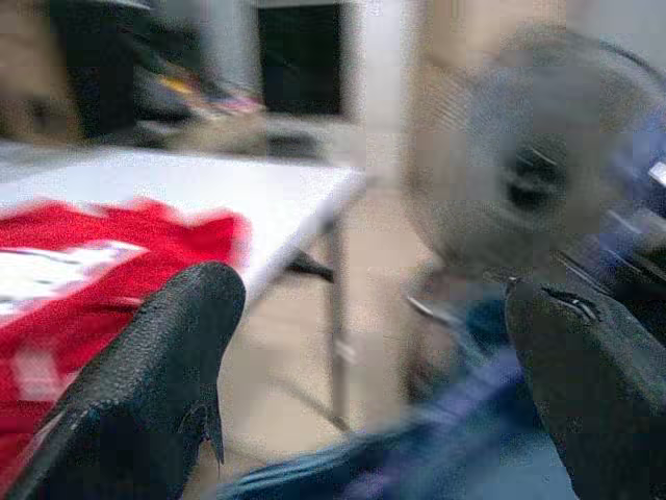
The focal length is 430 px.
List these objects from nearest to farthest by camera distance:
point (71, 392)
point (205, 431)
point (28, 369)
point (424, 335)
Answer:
point (71, 392), point (205, 431), point (28, 369), point (424, 335)

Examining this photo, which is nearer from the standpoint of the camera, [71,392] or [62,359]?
[71,392]

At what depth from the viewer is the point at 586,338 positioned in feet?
0.23

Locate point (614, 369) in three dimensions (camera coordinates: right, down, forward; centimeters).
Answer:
(4.3, 1.8, 6.5)

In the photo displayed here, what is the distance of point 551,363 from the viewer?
8.2 centimetres

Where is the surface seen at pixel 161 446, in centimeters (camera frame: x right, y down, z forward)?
(-2.6, 2.9, 6.3)

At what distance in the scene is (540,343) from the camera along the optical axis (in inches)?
3.36

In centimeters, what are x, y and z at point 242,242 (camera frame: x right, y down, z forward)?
(-12.5, -1.7, 56.5)

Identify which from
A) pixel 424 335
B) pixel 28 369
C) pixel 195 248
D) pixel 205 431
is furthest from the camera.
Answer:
pixel 424 335

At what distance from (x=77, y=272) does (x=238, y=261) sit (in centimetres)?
17.3

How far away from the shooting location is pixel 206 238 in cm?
55.8

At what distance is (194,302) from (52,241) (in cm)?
52.5

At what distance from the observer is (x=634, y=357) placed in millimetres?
65

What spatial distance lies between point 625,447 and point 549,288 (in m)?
0.03

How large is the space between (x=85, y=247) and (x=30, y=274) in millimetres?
64

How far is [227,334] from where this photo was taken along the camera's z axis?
94 mm

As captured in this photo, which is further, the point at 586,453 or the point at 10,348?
the point at 10,348

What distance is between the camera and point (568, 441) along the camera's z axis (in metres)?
0.08

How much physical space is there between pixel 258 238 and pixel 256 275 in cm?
10.8

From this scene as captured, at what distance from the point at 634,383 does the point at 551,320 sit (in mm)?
21

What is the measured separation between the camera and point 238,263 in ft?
1.72

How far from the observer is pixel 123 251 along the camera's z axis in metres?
0.47
